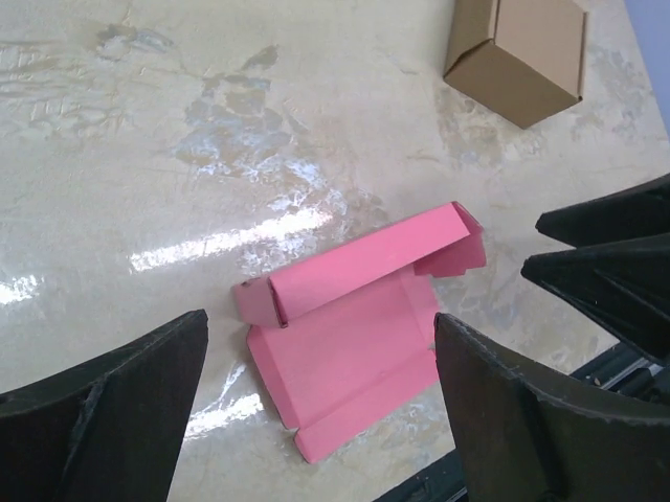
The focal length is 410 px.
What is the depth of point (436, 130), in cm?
36.2
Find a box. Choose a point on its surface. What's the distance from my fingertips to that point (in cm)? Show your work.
Where the fingertips would meet: at (319, 321), depth ~ 14.8 cm
Box: at (515, 56), depth ~ 33.2 cm
Forward = object depth - fingertip depth = 33.2 - 14.8 = 18.4 cm
Right of the fingertips ~ 15.1 cm
Down from the fingertips ~ -18.7 cm
Distance = sqrt(forward**2 + right**2 + down**2) = sqrt(18.4**2 + 15.1**2 + (-18.7)**2) = 30.3 cm
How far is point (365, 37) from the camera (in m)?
0.344
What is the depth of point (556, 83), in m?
0.350
